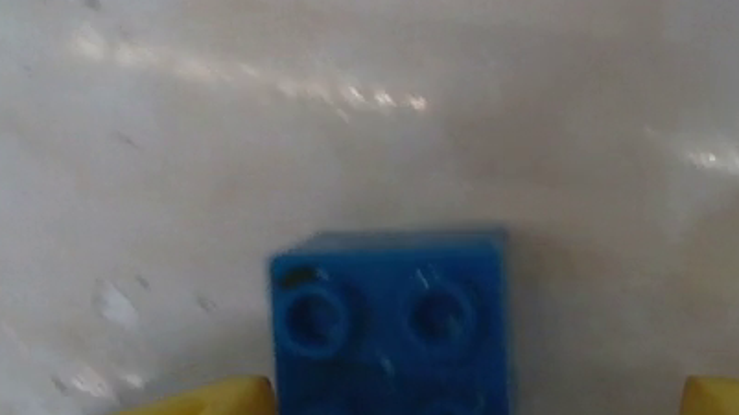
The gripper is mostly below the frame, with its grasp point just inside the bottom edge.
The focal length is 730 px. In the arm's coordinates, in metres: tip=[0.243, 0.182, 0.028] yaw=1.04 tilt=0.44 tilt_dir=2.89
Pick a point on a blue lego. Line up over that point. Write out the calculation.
Blue lego: pixel (389, 320)
Where the gripper would land: (478, 412)
Gap right in the image ≈ -0.011 m
Gap up in the image ≈ 0.012 m
Image right, in the arm's axes = (cos(yaw), sin(yaw)) = (cos(1.04), sin(1.04)) = (0.506, 0.862)
Image up, in the arm's axes = (-sin(yaw), cos(yaw)) = (-0.862, 0.506)
Move = gap right * image right + gap up * image up = -0.011 * (0.506, 0.862) + 0.012 * (-0.862, 0.506) = (-0.016, -0.003) m
Goal = tip + move = (0.243, 0.182) + (-0.016, -0.003) = (0.227, 0.179) m
Length of the move = sqrt((-0.016)^2 + (-0.003)^2) = 0.016 m
Lined up to begin with (within 0.02 m)? 0.016 < 0.02, so yes
